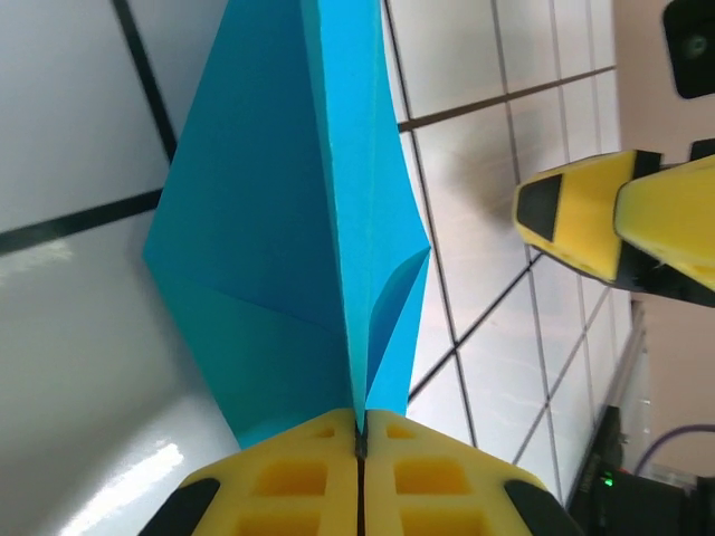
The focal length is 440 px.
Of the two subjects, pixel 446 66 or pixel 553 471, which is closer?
pixel 446 66

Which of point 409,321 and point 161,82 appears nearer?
point 161,82

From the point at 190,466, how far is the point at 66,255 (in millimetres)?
57

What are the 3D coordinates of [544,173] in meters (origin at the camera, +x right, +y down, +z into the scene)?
(0.082, -0.042, 0.190)

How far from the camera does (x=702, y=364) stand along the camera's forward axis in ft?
1.905

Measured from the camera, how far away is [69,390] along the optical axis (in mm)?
87

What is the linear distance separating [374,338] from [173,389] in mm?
52

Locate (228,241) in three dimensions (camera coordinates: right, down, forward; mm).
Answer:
(-27, -6, 93)

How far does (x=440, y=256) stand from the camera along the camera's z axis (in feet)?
0.627

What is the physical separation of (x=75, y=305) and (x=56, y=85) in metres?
0.043

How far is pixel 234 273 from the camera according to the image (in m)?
0.095

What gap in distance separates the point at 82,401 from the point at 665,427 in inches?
30.65

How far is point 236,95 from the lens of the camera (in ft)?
0.285

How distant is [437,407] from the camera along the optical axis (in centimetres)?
19.2

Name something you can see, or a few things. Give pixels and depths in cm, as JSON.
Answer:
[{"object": "folded paper", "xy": [279, 222], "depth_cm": 9.1}]

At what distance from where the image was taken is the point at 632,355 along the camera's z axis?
1.781ft

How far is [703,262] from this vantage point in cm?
12.2

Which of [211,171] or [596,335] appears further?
[596,335]
